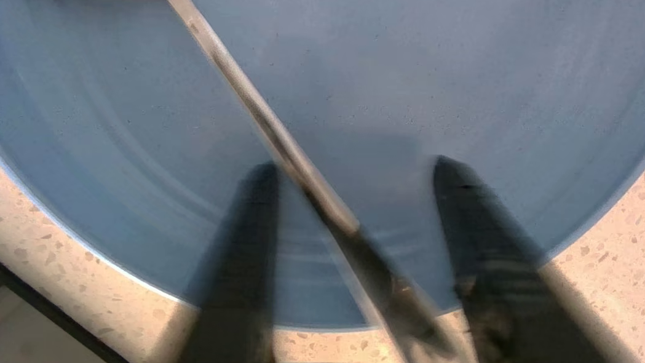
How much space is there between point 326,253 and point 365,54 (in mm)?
64

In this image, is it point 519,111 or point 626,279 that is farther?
point 626,279

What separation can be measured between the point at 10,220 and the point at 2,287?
0.024 meters

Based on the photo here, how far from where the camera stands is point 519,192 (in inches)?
4.71

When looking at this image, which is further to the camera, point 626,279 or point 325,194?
point 626,279

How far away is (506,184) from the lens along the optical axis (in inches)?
4.73

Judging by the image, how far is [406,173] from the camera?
0.120 meters

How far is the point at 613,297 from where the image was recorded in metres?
0.170

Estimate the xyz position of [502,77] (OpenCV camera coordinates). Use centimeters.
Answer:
(5.4, -3.1, 12.0)

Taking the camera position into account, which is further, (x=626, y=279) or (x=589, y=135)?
(x=626, y=279)

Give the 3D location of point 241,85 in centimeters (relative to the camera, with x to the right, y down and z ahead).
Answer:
(-2.2, -2.6, 11.0)

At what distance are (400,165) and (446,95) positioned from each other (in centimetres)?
2.5

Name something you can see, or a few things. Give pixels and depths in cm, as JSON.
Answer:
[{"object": "blue plate", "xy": [448, 71], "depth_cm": 12.0}, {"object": "silver spoon", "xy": [245, 90], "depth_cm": 11.0}]

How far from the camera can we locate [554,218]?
0.116 meters

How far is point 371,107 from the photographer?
0.116 metres

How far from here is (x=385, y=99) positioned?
11.8 cm

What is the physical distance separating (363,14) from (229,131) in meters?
0.057

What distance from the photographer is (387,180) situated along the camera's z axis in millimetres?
120
